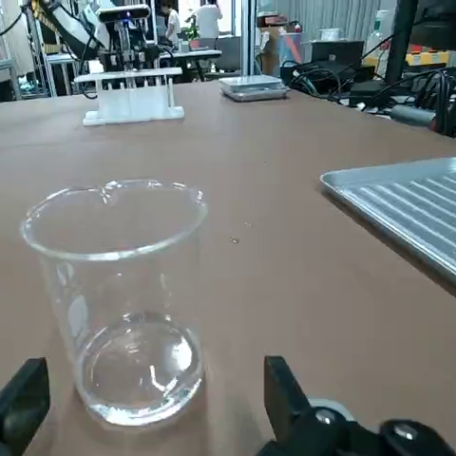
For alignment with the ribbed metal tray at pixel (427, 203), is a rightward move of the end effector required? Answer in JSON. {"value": true}
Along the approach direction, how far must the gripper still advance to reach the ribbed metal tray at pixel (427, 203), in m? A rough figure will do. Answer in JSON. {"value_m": 0.20}
